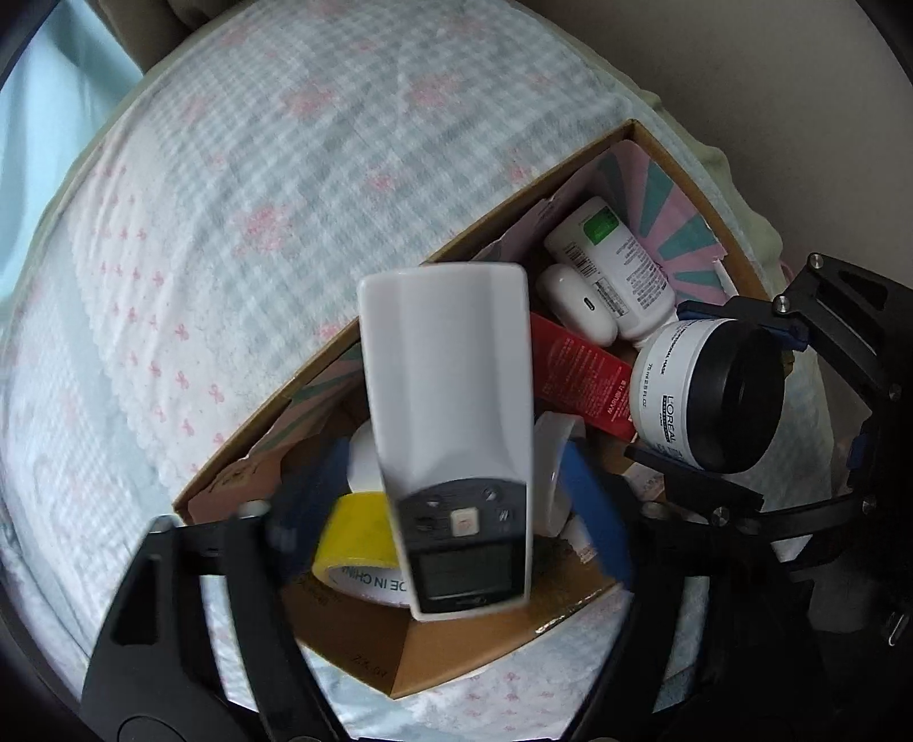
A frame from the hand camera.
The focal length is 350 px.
> With only the camera's flash as light, would the white remote control receive less flash light than the white bottle at (x=617, y=263)?
1. no
2. yes
1
> To touch the white remote control, would the camera have to travel farther than the white bottle at (x=617, y=263) is from it?
1. yes
2. no
2
> Is this statement false or true: the white case at (x=577, y=303) is larger than the white remote control in real life?
1. false
2. true
1
> If the white bottle at (x=617, y=263) must end up exactly halfway across the photo, which way does it travel, left or right?
1. left
2. right
1
> Which of the white bottle at (x=617, y=263) or the yellow tape roll leaves more empty space between itself and the top of the image?
1. the white bottle
2. the yellow tape roll
2
> For a product photo, which of the white remote control or the white case at (x=577, y=303) would fit in the smaller light tent?
1. the white remote control
2. the white case
2
